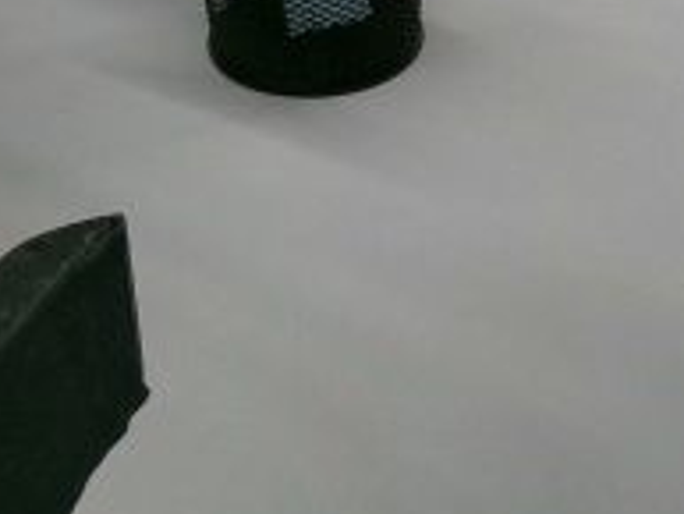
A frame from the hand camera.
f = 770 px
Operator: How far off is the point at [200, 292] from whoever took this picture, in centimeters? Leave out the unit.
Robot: 21.1
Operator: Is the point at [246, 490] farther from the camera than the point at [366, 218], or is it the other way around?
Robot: point at [366, 218]
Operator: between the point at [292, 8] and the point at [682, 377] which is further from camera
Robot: point at [292, 8]
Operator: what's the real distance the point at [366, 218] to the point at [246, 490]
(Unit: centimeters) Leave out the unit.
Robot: 8.8
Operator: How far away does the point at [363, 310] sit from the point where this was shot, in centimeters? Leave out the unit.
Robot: 20.3
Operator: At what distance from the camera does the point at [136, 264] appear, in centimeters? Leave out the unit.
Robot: 22.0
